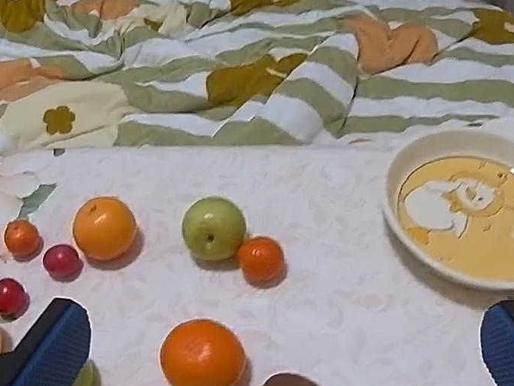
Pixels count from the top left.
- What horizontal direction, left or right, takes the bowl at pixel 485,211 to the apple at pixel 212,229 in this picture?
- left
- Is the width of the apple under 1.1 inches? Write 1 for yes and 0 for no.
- 0
